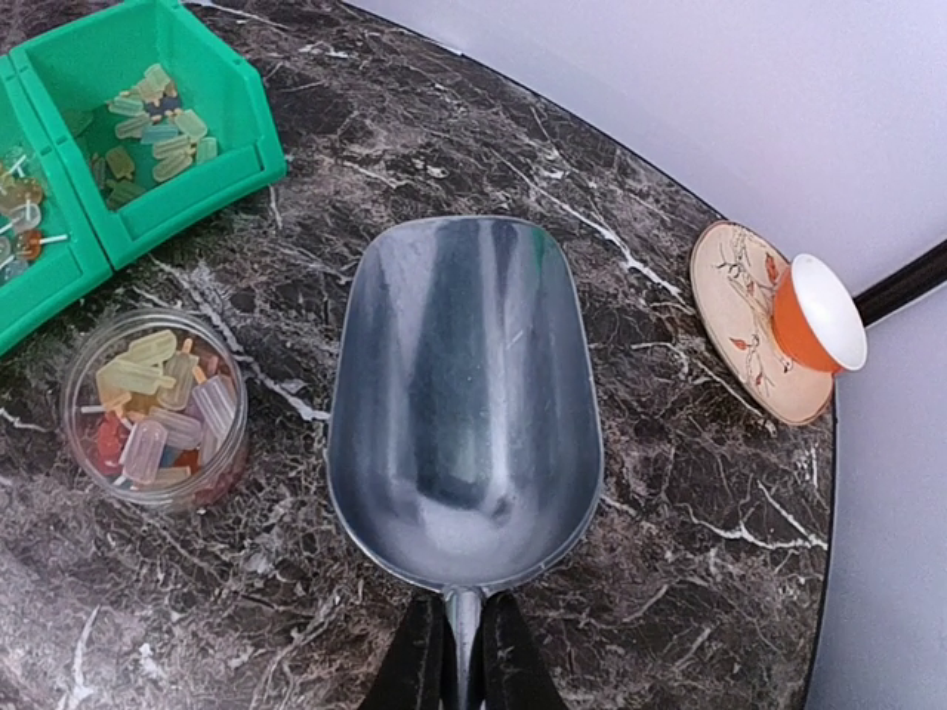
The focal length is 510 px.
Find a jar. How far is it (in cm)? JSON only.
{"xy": [107, 403], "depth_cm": 18.4}
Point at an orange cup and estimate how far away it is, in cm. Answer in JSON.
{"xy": [804, 329], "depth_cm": 35.6}
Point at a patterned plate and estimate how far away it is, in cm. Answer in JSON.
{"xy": [737, 266], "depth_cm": 43.0}
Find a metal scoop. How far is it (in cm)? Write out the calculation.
Position in the image: (465, 435)
Endpoints: (329, 463), (602, 463)
Span in the image = 602 - 329 = 273 px
Real span: about 5.5 cm
Depth = focal length * real span / span in the image = 510 * 5.5 / 273 = 10.3 cm
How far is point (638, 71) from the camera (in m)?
0.416
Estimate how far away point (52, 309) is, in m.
0.203
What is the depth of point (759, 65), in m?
0.357
